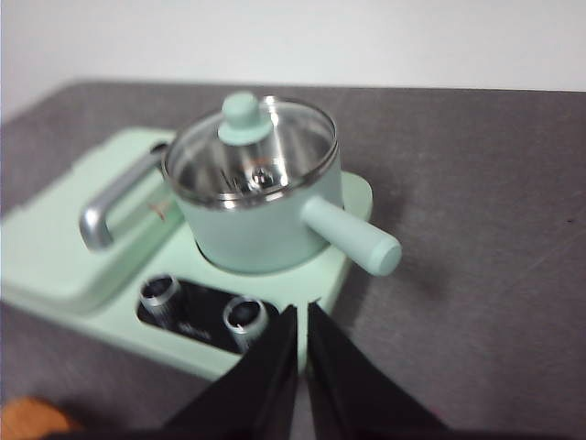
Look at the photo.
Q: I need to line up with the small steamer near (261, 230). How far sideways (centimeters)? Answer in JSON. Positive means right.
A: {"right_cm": -3.2}
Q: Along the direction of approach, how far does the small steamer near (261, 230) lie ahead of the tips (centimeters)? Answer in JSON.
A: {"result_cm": 20.6}
